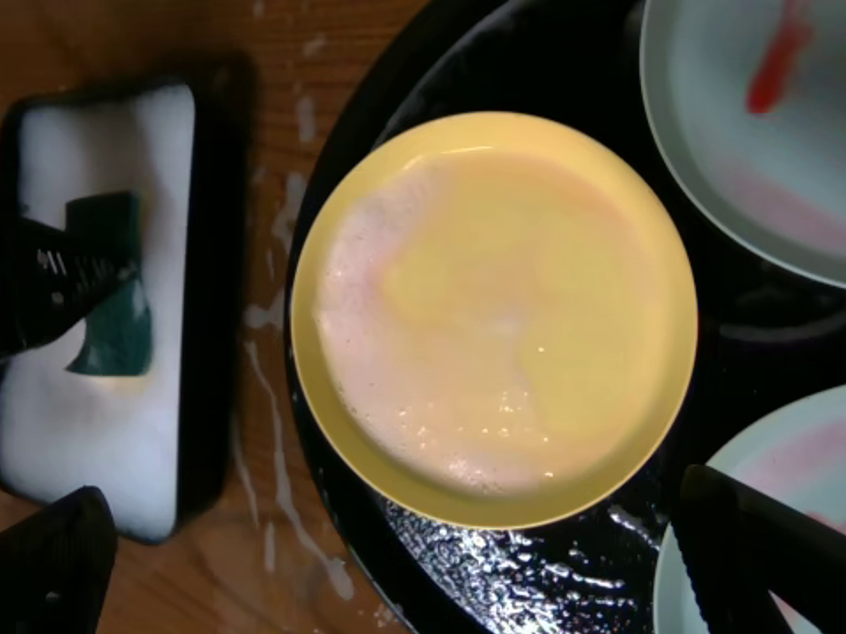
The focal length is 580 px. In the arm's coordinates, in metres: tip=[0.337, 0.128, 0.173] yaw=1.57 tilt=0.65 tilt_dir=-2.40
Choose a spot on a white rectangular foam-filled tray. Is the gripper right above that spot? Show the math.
White rectangular foam-filled tray: at (128, 477)
Going straight down, the gripper lands at: (563, 406)
Offset right in the picture ≈ -0.249 m
Offset up in the picture ≈ -0.055 m
Picture right, in the arm's axes = (cos(yaw), sin(yaw)) = (cos(1.57), sin(1.57)) = (0.001, 1.000)
Picture up, in the arm's axes = (-sin(yaw), cos(yaw)) = (-1.000, 0.001)
Move = offset right * picture right + offset up * picture up = -0.249 * (0.001, 1.000) + (-0.055) * (-1.000, 0.001) = (0.055, -0.249) m
New position = tip + move = (0.337, 0.128) + (0.055, -0.249) = (0.392, -0.121) m
Distance to move = sqrt(0.055^2 + (-0.249)^2) = 0.255 m
Lined up (within 0.02 m)? 0.255 >= 0.02, so no
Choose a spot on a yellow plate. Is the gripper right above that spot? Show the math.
Yellow plate: at (498, 318)
Going straight down, the gripper lands at: (563, 406)
Offset right in the picture ≈ -0.029 m
Offset up in the picture ≈ 0.039 m
Picture right, in the arm's axes = (cos(yaw), sin(yaw)) = (cos(1.57), sin(1.57)) = (0.001, 1.000)
Picture up, in the arm's axes = (-sin(yaw), cos(yaw)) = (-1.000, 0.001)
Move = offset right * picture right + offset up * picture up = -0.029 * (0.001, 1.000) + 0.039 * (-1.000, 0.001) = (-0.039, -0.029) m
New position = tip + move = (0.337, 0.128) + (-0.039, -0.029) = (0.298, 0.099) m
Distance to move = sqrt((-0.039)^2 + (-0.029)^2) = 0.049 m
Lined up (within 0.02 m)? 0.049 >= 0.02, so no
